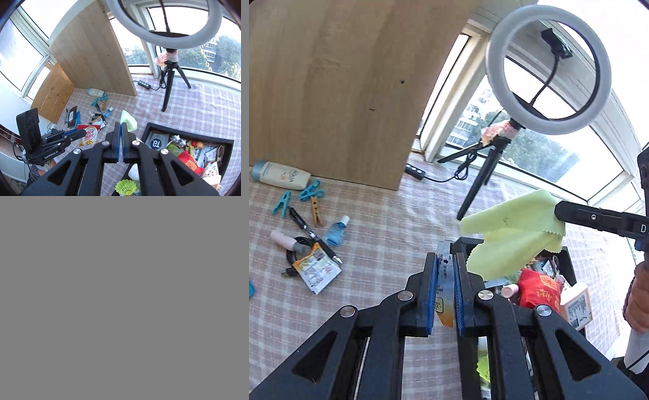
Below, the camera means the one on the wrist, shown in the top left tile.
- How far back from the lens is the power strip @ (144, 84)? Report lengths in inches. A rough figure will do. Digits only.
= 16
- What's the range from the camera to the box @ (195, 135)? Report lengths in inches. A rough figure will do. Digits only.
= 7
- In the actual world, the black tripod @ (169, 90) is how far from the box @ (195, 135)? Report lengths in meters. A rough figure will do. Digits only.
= 0.16
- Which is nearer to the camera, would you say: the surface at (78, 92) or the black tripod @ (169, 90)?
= black tripod @ (169, 90)
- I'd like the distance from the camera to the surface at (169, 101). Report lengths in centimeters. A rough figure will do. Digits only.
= 33
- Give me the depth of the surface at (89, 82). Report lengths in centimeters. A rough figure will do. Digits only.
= 52
